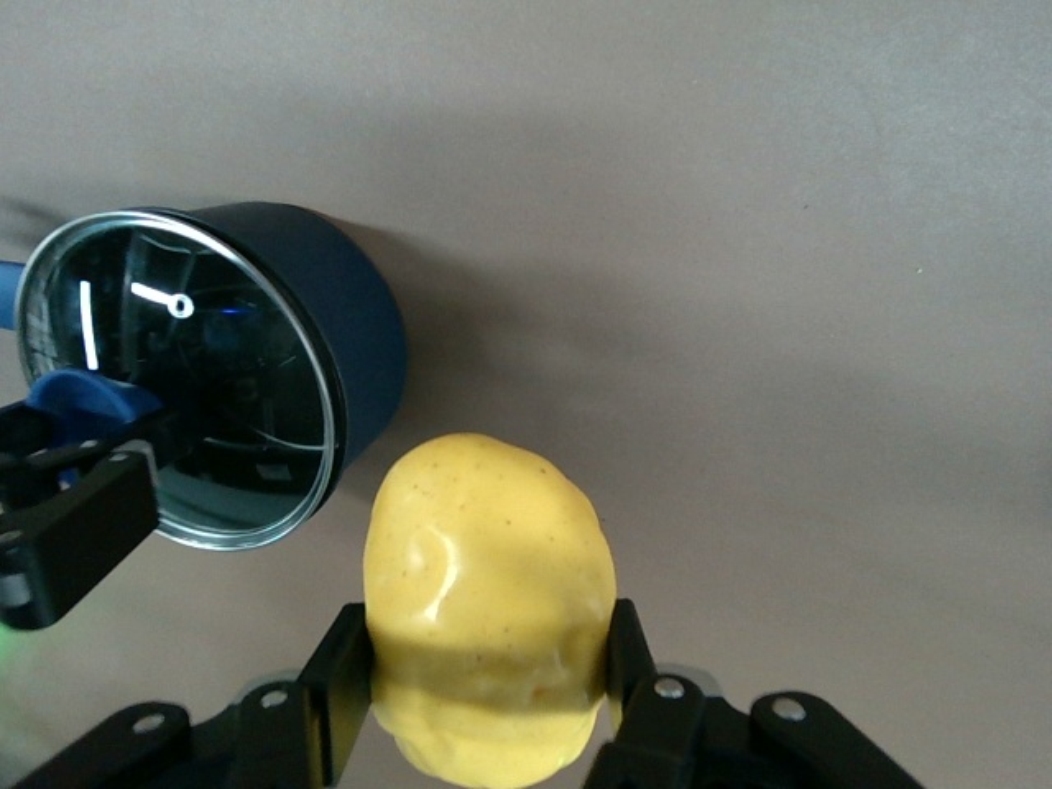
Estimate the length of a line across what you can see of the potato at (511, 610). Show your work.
Physical size ≈ 5.3 cm
Endpoints: (365, 610), (612, 610)
Apparent size = 612 - 365 = 247 px
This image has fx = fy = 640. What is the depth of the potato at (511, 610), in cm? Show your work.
Distance = focal length × physical size / apparent size = 640 × 5.3 / 247 = 13.7 cm
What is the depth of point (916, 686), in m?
0.363
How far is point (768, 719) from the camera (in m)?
0.104
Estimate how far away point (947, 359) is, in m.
0.294
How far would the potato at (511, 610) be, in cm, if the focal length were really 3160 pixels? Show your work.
Distance = focal length × physical size / apparent size = 3160 × 5.3 / 247 = 67.8 cm
